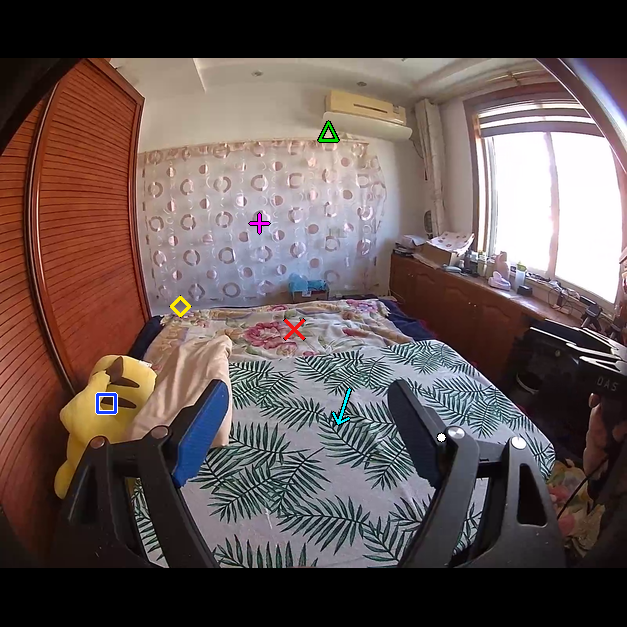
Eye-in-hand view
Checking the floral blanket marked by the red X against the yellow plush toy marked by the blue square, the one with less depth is the yellow plush toy.
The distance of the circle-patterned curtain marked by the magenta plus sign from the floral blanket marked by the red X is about 44.2 inches.
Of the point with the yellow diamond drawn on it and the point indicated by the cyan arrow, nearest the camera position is the point indicated by the cyan arrow.
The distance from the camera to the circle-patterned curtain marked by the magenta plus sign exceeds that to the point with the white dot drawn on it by 70.8 inches.
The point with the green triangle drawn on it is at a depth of 65.2 inches.
